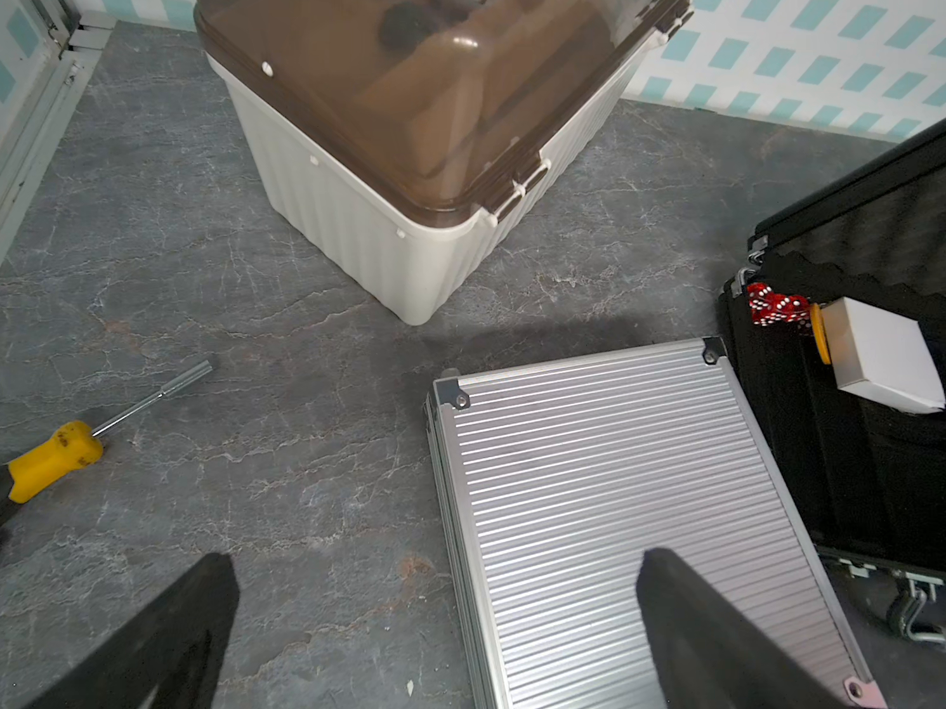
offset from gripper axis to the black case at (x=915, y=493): Right by 35 cm; down by 15 cm
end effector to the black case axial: 17 cm
